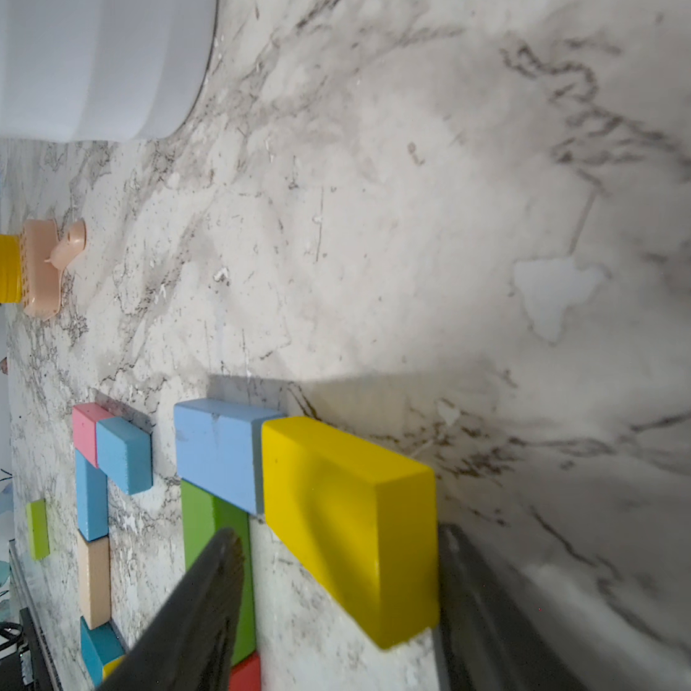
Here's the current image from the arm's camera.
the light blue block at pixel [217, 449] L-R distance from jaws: 3.9 cm to the left.
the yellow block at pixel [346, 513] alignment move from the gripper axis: 0.4 cm to the right and 1.3 cm up.
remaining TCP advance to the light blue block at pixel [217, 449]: 5.0 cm.
